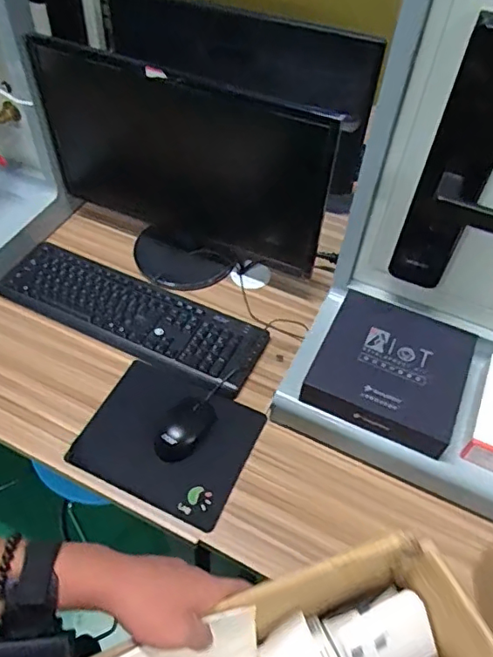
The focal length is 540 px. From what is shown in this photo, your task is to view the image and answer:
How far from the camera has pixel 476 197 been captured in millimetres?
686

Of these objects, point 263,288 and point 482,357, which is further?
point 263,288

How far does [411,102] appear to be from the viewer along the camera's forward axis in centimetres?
65.8

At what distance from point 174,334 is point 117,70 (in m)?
0.412

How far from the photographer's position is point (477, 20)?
0.559 m

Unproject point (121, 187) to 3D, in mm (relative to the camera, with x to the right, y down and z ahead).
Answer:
(-250, -282, 1066)

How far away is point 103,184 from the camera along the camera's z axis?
3.488 ft

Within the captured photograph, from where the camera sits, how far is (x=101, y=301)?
3.055 ft

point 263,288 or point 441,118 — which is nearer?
point 441,118

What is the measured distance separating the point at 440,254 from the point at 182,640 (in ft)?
1.988

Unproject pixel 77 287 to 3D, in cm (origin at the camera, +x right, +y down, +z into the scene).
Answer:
(-30.3, -7.4, 95.2)

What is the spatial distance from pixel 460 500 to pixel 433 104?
0.518 meters

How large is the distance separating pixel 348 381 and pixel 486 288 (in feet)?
0.838

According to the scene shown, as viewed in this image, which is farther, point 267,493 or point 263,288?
point 263,288

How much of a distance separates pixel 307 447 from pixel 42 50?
70.7 cm

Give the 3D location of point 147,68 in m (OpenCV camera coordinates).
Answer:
(-0.141, -0.372, 0.759)

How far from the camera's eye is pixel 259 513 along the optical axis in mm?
746

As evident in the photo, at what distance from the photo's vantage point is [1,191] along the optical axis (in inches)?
40.37

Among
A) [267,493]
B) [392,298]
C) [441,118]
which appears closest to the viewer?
[441,118]

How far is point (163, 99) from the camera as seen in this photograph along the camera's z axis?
855 millimetres

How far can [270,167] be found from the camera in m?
1.054

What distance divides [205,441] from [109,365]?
0.207 meters

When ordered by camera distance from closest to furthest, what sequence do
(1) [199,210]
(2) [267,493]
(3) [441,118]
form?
(3) [441,118]
(2) [267,493]
(1) [199,210]
